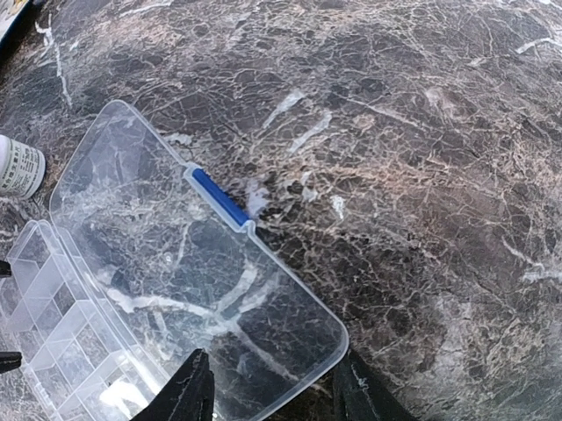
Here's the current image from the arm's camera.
Moving from the white-capped bottle near (22, 162) to the lid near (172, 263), does the horizontal pixel coordinate increase? yes
If the white-capped bottle near (22, 162)'s image x-coordinate (increasing rightward) were mistakenly reported using the lid's, would the value be too large or too small? too large
